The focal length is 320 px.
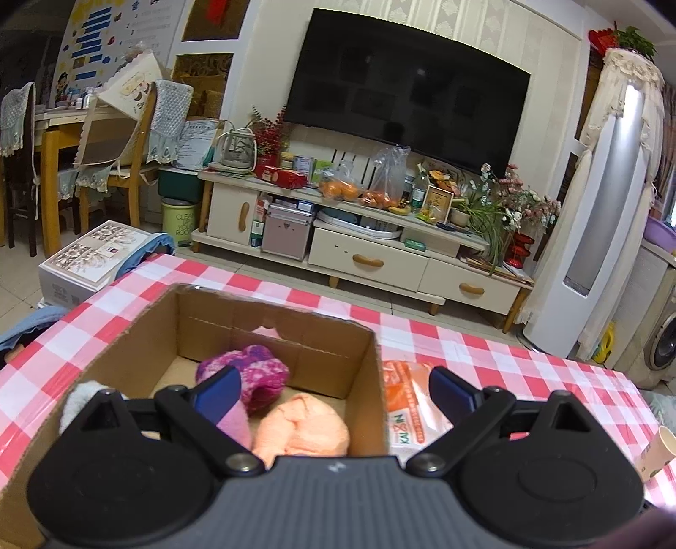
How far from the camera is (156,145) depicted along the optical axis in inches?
44.59

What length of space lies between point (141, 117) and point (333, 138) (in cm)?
91.1

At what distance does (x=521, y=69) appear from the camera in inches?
41.69

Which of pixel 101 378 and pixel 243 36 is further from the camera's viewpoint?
pixel 243 36

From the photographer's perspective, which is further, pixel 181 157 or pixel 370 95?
pixel 181 157

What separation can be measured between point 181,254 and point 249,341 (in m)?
1.301

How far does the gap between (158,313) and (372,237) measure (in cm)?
113.6

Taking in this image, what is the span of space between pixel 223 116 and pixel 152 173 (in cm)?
46.7

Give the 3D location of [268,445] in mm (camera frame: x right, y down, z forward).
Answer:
(-50, 111, 211)

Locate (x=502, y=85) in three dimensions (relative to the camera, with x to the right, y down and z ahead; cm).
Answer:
(80.6, -102.1, 112.0)

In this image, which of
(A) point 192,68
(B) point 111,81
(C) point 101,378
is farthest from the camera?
(A) point 192,68

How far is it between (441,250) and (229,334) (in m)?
1.217

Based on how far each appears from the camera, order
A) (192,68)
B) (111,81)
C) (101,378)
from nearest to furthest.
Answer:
(101,378)
(111,81)
(192,68)

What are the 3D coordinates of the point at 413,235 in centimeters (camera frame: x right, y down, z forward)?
(33.7, -26.1, 133.3)

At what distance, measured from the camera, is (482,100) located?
3.863 ft

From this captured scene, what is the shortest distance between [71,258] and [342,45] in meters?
1.412

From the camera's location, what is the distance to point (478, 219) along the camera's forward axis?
4.467 ft

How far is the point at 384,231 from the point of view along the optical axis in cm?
134.1

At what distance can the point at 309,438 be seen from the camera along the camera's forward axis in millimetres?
211

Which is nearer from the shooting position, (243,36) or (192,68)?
(243,36)

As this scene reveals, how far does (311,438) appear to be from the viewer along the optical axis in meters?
0.211

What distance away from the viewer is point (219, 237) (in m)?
1.387

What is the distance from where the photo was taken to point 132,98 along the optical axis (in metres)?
0.931
